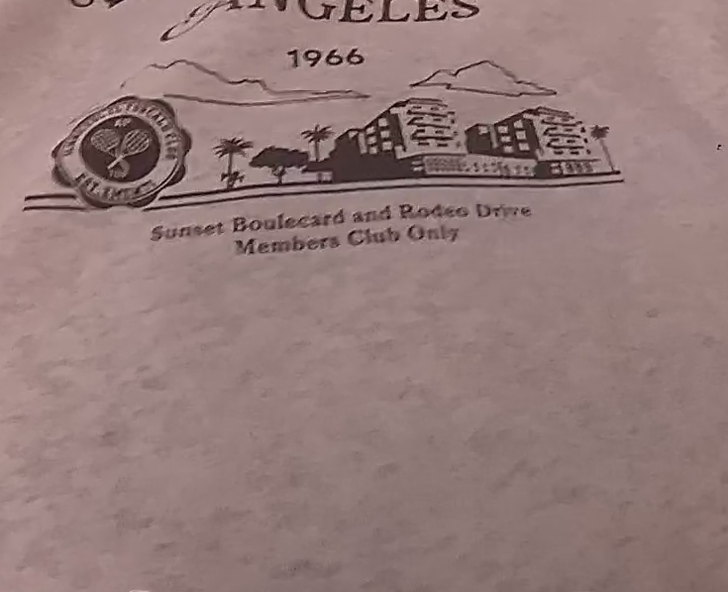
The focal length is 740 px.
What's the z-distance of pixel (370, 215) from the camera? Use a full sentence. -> The depth of pixel (370, 215) is 9.1 in.
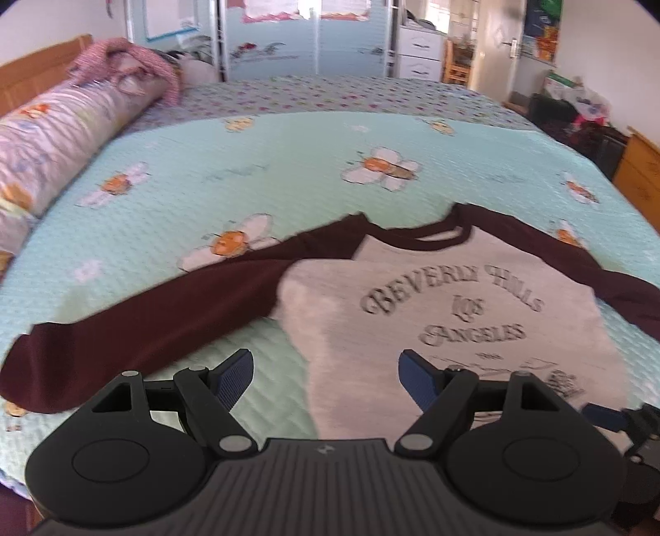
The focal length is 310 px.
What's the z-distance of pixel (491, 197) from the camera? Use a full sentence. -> The depth of pixel (491, 197) is 19.9 in.
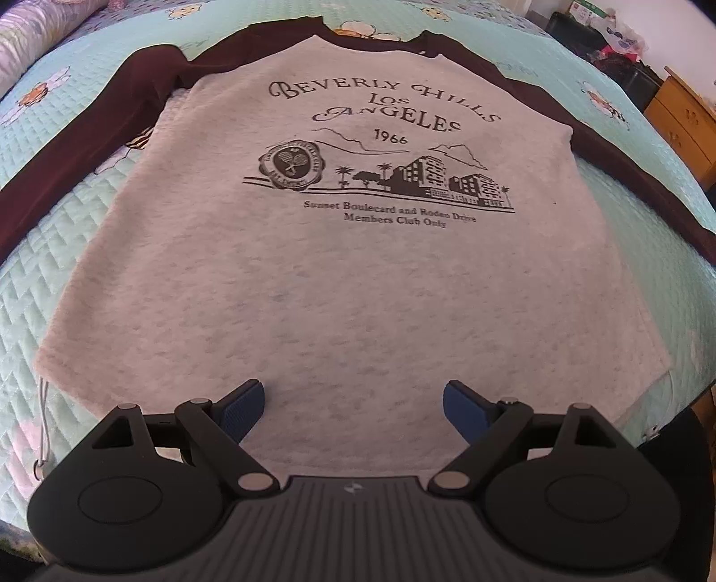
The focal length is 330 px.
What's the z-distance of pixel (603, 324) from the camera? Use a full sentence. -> The depth of pixel (603, 324) is 7.6 in.
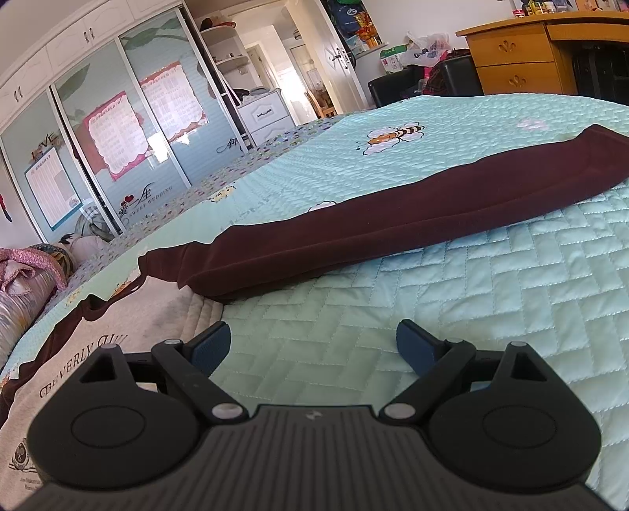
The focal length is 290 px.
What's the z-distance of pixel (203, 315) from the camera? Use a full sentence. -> The depth of pixel (203, 315) is 8.6 in.
